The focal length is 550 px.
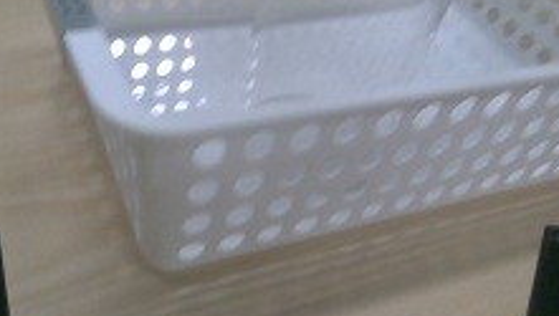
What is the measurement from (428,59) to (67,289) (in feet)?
0.775

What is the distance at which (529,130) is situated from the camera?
0.203 meters

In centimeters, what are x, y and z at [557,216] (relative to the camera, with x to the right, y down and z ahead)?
(11.8, 2.6, 25.0)

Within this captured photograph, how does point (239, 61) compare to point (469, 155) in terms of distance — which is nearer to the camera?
point (469, 155)

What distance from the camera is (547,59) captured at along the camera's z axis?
317 mm

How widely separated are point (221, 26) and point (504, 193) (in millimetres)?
165

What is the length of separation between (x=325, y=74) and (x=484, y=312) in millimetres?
142

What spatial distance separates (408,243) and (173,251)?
9.6 centimetres

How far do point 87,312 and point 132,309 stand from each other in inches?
0.58

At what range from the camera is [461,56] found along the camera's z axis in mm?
332

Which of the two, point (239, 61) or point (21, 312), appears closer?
point (21, 312)

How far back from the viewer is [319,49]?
0.310 m

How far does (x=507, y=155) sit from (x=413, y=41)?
140 millimetres

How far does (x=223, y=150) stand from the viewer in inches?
5.62

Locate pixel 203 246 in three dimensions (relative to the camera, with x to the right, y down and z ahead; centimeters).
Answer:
(-2.5, 2.8, 17.4)

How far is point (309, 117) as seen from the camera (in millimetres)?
146

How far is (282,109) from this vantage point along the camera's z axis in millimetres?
140

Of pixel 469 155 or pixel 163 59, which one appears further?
pixel 163 59

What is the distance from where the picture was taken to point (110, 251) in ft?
0.611

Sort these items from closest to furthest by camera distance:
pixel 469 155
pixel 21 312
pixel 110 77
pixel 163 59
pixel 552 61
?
pixel 110 77 < pixel 21 312 < pixel 469 155 < pixel 163 59 < pixel 552 61

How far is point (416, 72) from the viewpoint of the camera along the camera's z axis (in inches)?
12.26

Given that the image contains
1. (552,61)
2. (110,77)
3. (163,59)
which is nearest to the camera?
(110,77)

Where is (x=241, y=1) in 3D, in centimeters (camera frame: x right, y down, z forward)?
(-2.2, -8.4, 30.6)
